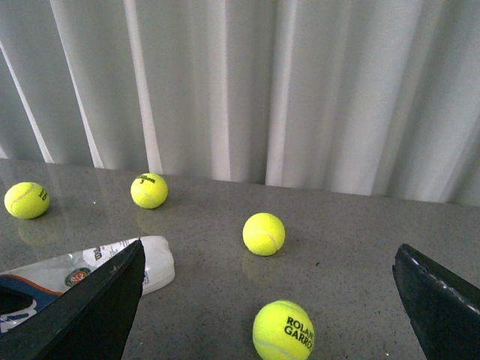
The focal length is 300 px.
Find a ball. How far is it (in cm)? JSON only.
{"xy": [283, 333], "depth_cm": 31.4}
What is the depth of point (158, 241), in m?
0.463
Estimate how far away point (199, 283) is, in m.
0.434
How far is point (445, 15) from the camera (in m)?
0.489
